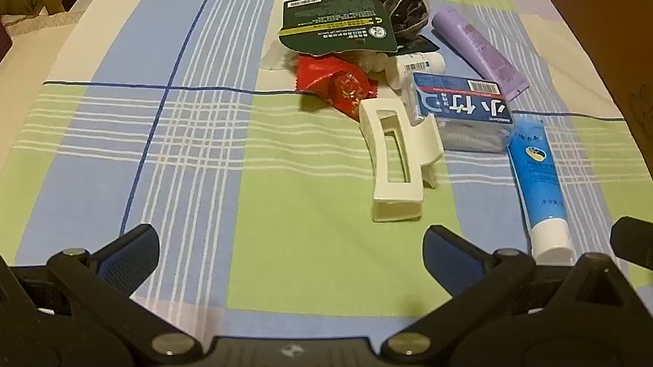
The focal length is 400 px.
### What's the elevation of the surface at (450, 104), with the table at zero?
2.8 cm

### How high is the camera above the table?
22.5 cm

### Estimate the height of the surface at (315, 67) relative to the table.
2.7 cm

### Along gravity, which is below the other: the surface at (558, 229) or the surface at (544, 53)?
The surface at (544, 53)

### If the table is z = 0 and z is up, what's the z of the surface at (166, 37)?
0.0 cm

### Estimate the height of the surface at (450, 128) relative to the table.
2.0 cm

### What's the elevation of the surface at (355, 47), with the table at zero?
3.7 cm

